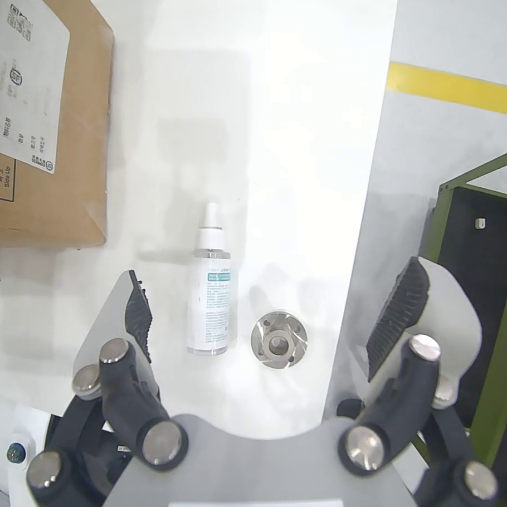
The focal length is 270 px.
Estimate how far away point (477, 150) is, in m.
0.82
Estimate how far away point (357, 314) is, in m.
0.87
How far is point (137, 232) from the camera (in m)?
0.28
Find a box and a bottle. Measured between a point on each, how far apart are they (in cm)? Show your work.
Box: pixel (18, 54), depth: about 16.7 cm
Bottle: pixel (209, 287), depth: about 24.4 cm
Offset in the image plane: about 20.5 cm
Depth offset = 24.4 - 16.7 = 7.7 cm
Straight-line distance = sqrt(offset in the image plane^2 + depth offset^2) = sqrt(20.5^2 + 7.7^2) = 21.9 cm
